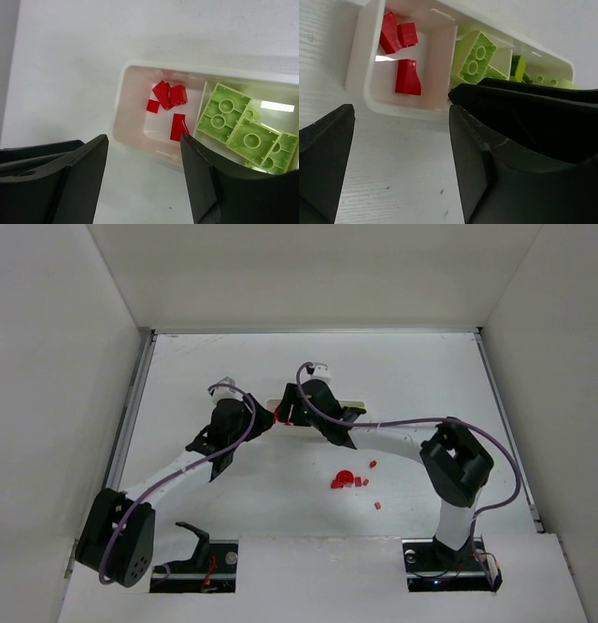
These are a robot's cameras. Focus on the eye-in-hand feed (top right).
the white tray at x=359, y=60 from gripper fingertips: 72 mm
